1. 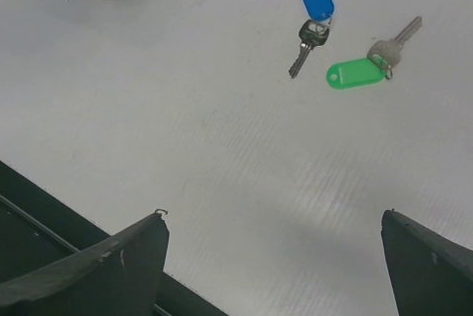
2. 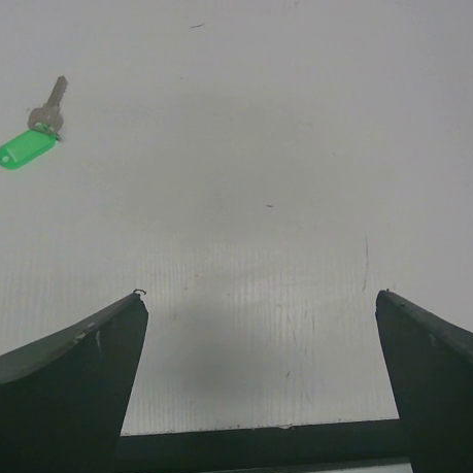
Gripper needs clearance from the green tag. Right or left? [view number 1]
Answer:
left
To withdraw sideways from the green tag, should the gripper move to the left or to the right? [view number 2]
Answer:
right
